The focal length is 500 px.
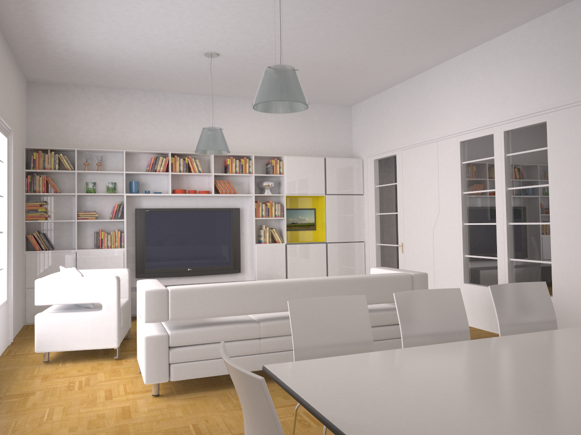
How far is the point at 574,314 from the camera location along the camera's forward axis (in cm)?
497

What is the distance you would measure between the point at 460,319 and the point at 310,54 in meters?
4.35

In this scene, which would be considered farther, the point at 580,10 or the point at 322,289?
the point at 580,10

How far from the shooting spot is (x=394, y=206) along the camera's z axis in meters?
8.95

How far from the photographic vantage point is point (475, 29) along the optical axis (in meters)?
5.68

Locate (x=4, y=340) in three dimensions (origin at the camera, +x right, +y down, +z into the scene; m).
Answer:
(-3.13, 1.46, 5.51)

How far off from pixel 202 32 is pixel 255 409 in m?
4.95

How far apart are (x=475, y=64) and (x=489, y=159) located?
1214 millimetres

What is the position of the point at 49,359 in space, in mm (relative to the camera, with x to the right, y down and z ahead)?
(-2387, 1509, 4973)

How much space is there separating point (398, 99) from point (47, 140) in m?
5.36

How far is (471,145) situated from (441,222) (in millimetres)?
1150

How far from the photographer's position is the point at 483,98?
6.13 m

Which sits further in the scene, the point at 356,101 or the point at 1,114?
the point at 356,101

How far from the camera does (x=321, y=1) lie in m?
4.89

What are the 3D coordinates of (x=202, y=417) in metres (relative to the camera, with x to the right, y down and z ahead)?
(-0.61, 1.47, 3.51)

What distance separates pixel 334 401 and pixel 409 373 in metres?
0.45

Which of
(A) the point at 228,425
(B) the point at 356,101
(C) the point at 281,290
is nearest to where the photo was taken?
(A) the point at 228,425

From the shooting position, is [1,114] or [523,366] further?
[1,114]

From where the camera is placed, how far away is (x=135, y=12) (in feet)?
16.7

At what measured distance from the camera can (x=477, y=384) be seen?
1.90 m

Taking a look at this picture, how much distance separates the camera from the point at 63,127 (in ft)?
24.8

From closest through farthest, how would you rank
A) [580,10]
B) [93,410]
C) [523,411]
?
[523,411] < [93,410] < [580,10]

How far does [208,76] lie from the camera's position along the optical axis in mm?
7285
